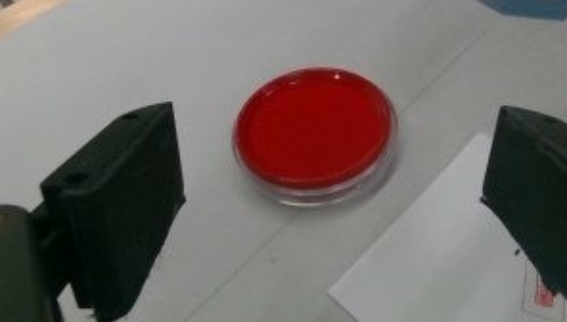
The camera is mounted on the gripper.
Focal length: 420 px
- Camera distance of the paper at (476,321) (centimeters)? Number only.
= 14.5
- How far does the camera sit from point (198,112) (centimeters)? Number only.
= 24.2
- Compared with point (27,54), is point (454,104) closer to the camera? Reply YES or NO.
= YES.
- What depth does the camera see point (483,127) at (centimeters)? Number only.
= 19.7
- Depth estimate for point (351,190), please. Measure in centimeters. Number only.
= 18.3
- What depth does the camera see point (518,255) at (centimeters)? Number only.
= 15.6
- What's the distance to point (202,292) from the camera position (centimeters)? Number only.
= 17.3
